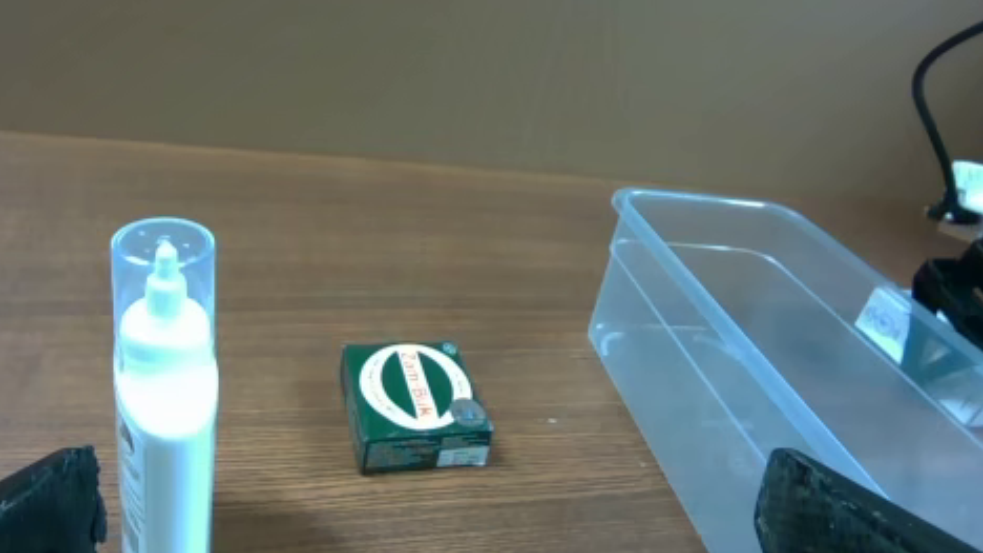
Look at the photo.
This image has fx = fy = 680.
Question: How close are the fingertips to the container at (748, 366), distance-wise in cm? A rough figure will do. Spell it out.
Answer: twenty-two centimetres

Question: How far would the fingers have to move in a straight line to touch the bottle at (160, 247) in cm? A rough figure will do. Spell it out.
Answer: fourteen centimetres

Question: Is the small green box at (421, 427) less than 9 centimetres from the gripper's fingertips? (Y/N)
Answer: N

